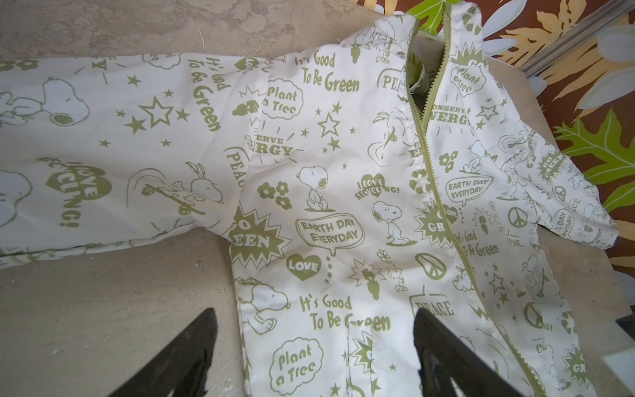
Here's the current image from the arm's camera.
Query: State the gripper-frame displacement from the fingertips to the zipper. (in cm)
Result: It's 13.0 centimeters right, 3.6 centimeters up and 22.2 centimeters forward.
